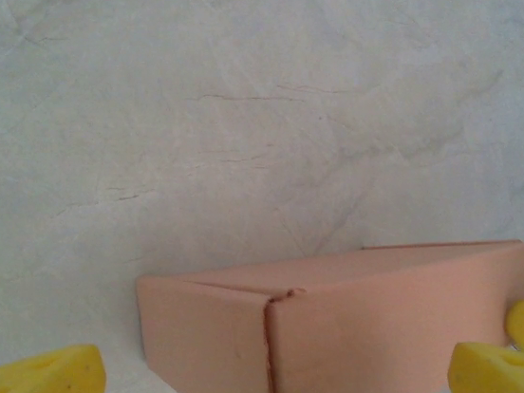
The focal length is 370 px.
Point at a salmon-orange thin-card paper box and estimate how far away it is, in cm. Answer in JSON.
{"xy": [298, 353], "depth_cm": 8.8}
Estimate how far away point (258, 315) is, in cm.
8.5
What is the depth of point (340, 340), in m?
0.10
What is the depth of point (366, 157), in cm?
25.1
